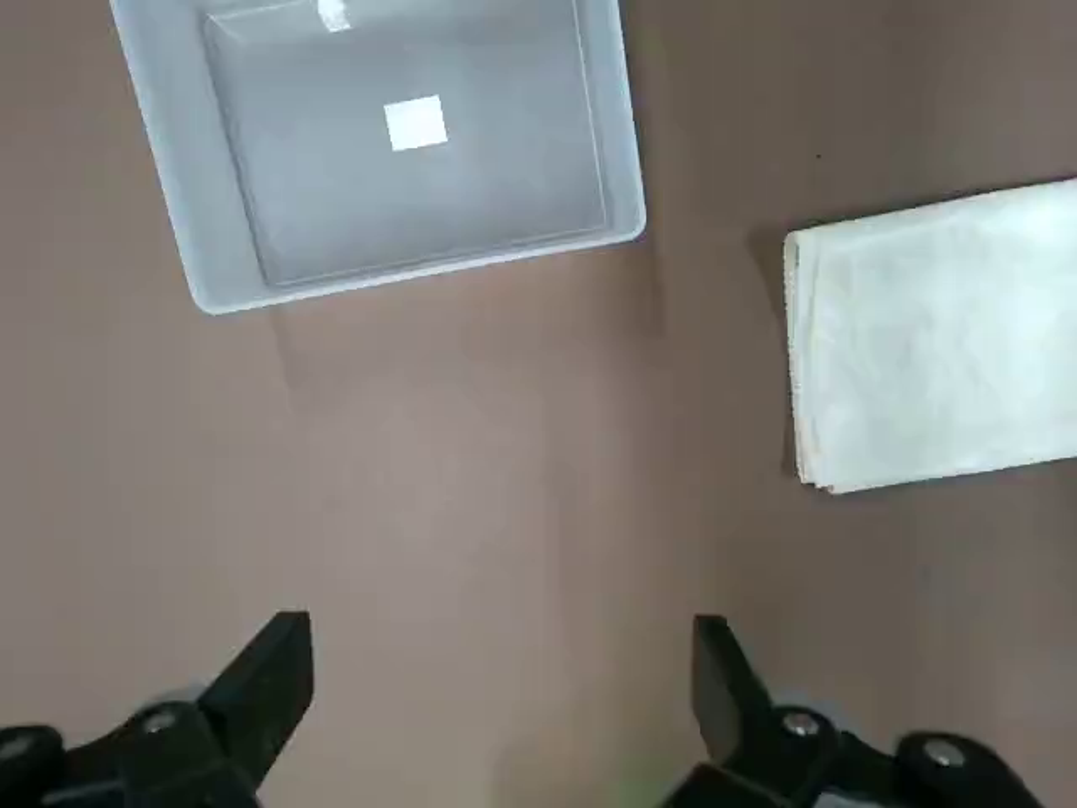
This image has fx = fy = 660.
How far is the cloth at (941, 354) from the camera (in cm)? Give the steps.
Actual size ≈ 23.9 cm
Edge pixels: (920, 209), (959, 473)
Size in pixels = √((959 - 920)² + (473 - 209)²) = 267 px
Distance = focal length × actual size / size in pixels = 660 × 23.9 / 267 = 59.1 cm
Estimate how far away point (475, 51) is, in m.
0.516
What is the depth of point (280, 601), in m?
0.614
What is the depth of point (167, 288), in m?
0.552
